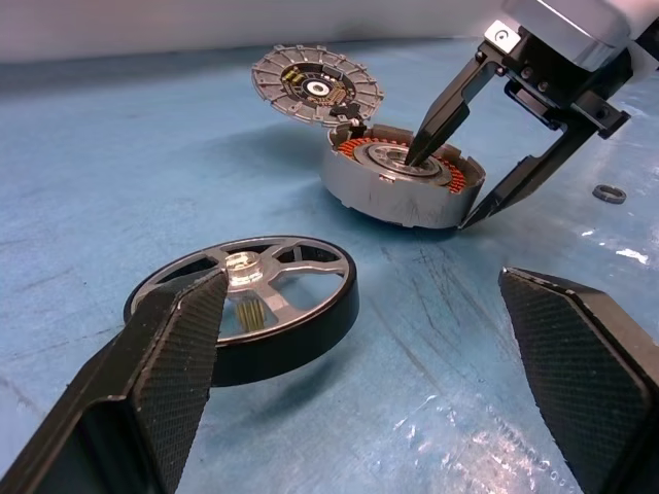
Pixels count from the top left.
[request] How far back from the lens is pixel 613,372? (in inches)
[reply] 2.5in
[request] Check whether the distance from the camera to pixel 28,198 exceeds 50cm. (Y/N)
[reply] N
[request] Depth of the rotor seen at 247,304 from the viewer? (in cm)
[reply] 15.6cm
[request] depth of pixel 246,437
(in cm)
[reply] 13.0cm
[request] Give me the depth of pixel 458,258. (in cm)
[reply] 21.6cm
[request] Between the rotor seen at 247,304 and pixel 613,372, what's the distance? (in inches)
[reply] 4.7in
